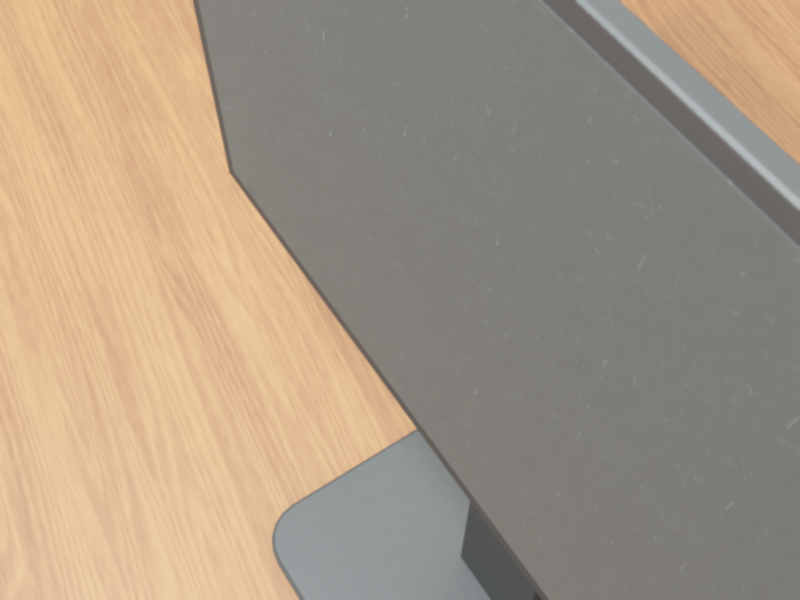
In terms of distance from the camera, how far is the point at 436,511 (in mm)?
627

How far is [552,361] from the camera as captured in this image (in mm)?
333

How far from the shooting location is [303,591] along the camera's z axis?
0.60m

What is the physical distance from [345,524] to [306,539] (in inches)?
0.96

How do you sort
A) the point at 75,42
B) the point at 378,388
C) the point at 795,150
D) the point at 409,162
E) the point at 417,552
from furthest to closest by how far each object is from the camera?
the point at 75,42 → the point at 795,150 → the point at 378,388 → the point at 417,552 → the point at 409,162

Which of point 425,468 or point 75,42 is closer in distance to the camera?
point 425,468

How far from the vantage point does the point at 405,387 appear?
1.635 feet

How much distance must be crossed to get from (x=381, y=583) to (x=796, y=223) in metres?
0.45

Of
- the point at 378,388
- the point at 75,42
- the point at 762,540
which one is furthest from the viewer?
the point at 75,42

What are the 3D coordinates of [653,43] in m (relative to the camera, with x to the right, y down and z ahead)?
(0.053, -0.054, 0.221)

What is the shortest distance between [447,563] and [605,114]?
0.42m

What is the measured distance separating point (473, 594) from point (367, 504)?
82 millimetres

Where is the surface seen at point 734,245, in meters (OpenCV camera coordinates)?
(0.071, -0.012, 0.221)

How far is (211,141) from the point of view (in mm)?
789

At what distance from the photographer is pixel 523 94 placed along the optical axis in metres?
0.27

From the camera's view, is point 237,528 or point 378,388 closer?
point 237,528

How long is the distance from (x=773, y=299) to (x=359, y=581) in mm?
431

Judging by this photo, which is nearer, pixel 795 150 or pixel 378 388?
pixel 378 388

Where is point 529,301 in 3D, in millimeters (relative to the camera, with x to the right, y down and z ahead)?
(40, 0, 326)

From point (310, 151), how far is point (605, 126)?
8.80 inches

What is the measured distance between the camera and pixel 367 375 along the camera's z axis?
68.6cm

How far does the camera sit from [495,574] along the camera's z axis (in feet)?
1.85

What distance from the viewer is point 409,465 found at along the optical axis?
64.2cm
